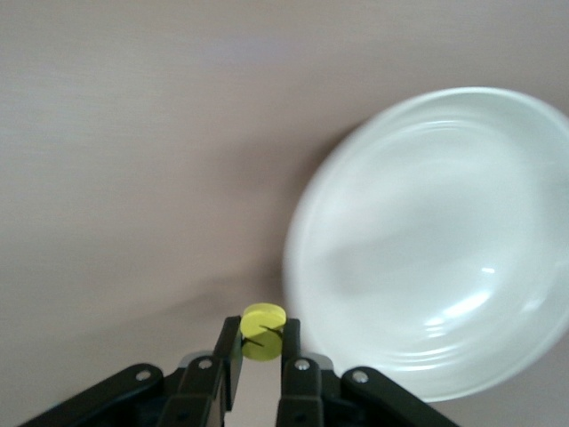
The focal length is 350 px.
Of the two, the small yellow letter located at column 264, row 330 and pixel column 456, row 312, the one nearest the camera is the small yellow letter located at column 264, row 330.
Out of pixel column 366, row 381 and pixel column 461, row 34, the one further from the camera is pixel column 461, row 34.
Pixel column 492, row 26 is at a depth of 20 centimetres.
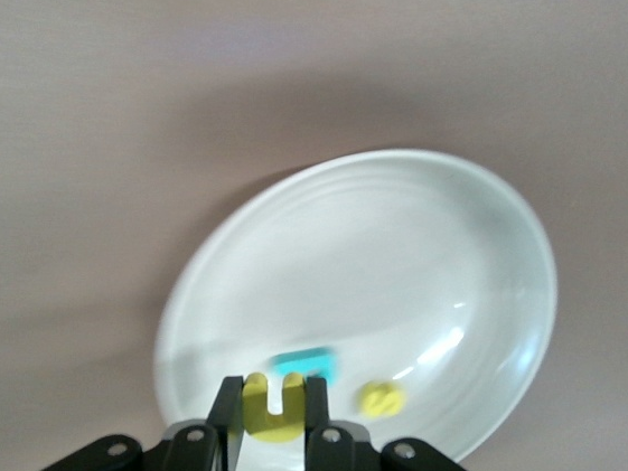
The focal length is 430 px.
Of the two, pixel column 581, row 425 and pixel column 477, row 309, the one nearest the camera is pixel column 477, row 309.
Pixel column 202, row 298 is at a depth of 19 centimetres.
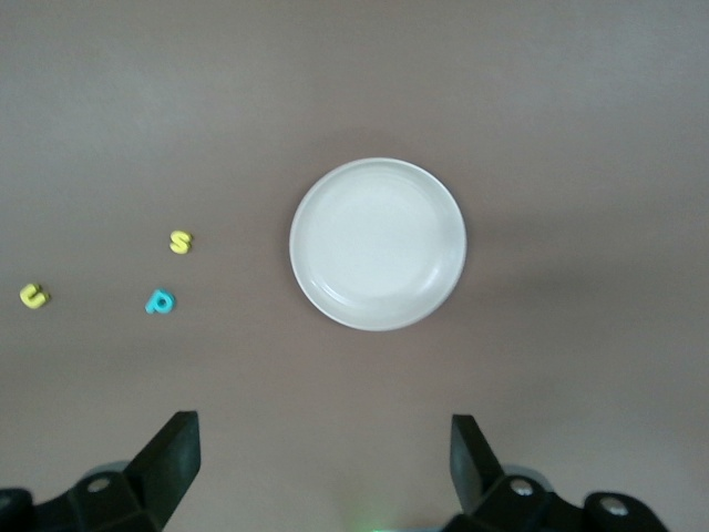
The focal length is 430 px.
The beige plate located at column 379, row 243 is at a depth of 50 centimetres.
